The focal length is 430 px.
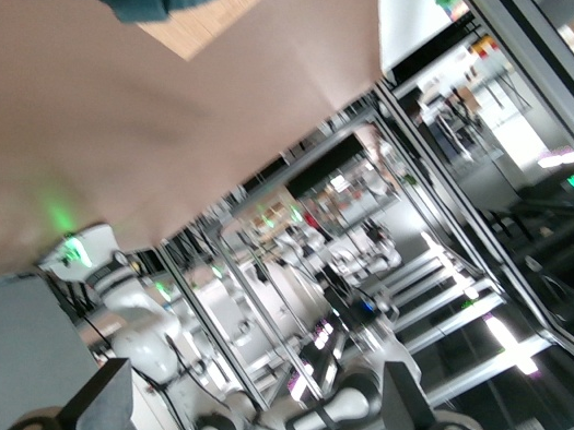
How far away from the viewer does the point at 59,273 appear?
46.94 inches

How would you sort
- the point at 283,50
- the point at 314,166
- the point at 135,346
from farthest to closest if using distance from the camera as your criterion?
the point at 314,166 > the point at 135,346 > the point at 283,50

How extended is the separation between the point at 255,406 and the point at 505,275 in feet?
3.475

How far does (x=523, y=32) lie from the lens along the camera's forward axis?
1.539 feet

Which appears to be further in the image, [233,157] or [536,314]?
[536,314]

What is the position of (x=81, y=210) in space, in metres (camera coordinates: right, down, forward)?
(-0.509, -0.012, 1.044)

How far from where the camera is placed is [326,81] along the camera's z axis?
1.322 meters

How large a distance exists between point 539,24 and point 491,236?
1.215 metres

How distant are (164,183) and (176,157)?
15.0cm

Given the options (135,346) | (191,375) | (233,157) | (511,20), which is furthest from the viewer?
(233,157)

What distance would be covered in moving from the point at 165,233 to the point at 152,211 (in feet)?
1.313

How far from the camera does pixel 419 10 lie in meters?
1.263

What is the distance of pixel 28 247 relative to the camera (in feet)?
3.420

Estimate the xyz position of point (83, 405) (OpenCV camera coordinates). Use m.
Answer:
(-0.057, 0.053, 0.116)

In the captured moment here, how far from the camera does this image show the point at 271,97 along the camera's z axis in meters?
1.164

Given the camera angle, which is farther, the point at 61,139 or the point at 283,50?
the point at 283,50

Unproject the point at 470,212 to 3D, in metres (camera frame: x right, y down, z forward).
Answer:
(0.679, -0.010, 1.566)

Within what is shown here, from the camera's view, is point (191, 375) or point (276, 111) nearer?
point (191, 375)

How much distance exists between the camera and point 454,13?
137.4cm

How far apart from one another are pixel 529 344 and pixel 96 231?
1.546 metres

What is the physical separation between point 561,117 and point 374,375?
0.669 m

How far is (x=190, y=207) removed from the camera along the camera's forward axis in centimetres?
167.2

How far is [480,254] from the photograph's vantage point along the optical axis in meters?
1.942
